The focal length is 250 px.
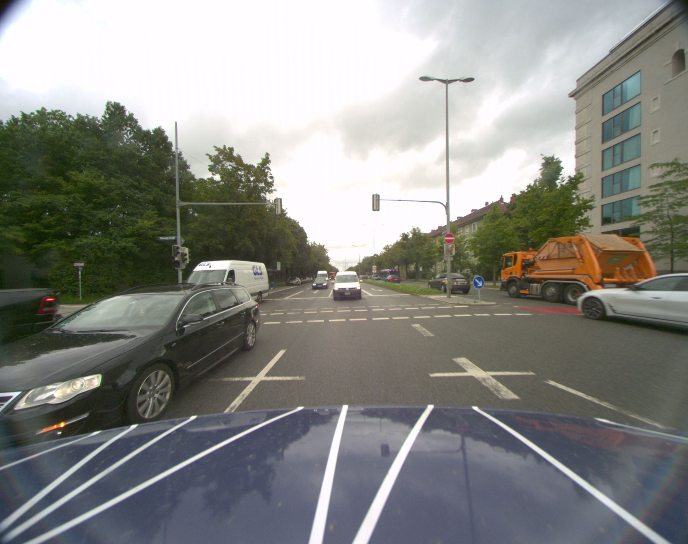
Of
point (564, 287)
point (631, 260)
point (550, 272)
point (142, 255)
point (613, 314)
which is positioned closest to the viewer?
point (613, 314)

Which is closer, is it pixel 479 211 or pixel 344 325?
pixel 344 325

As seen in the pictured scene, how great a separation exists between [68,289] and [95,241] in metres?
3.34

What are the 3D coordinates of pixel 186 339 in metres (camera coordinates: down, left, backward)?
(0.91, 2.12, -3.42)

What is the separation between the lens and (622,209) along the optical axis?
24.5 m

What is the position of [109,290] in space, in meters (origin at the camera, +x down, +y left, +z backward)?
(1.33, 16.31, -17.72)

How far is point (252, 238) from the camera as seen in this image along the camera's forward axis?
26.1 meters

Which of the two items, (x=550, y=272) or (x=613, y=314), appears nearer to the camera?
(x=613, y=314)

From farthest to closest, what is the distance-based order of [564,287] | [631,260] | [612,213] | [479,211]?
[479,211]
[612,213]
[564,287]
[631,260]

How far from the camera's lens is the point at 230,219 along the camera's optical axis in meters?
23.1

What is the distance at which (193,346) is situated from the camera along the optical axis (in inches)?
135

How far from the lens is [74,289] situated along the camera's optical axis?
16270 mm

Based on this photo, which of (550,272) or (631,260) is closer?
(631,260)

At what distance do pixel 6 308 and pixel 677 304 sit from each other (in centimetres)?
1433

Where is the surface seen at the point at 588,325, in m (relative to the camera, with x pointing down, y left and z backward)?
(1.61, -7.34, -7.45)

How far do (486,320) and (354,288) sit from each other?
8.67 meters

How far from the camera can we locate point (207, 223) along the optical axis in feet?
72.2

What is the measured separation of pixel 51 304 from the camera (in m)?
5.51

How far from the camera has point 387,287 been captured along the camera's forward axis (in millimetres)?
27685

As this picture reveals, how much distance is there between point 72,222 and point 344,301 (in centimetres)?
1846

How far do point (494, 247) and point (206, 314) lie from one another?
29.6 meters

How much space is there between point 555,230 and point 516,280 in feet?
24.6

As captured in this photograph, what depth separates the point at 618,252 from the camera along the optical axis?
32.9ft
